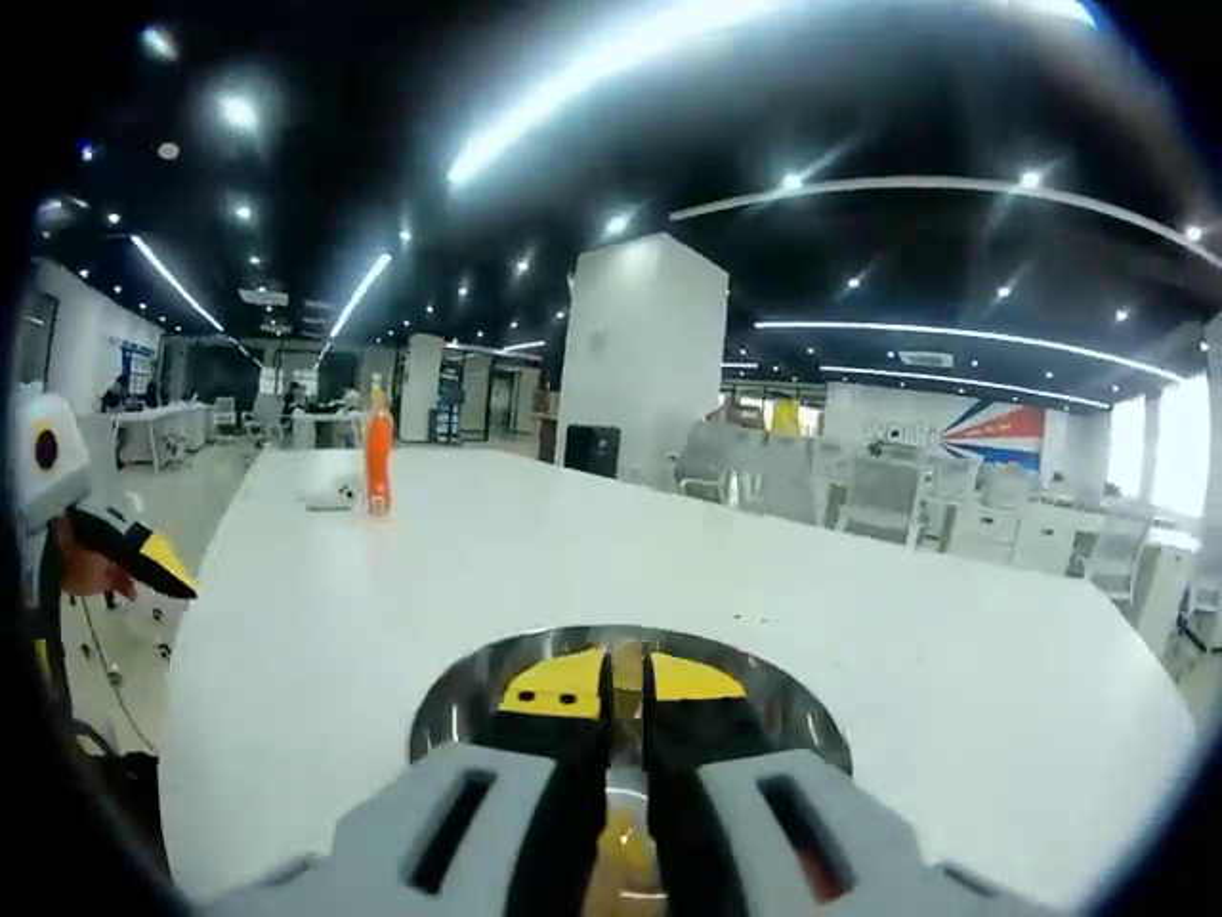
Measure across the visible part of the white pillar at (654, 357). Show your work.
Real size ≈ 142.7 cm
Edges: (566, 348), (718, 365)
Size in the image = √((718 - 566)² + (365 - 348)²) = 153 px
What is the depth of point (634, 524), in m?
0.88
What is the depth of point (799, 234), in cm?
299.1
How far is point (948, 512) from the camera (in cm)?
175.0
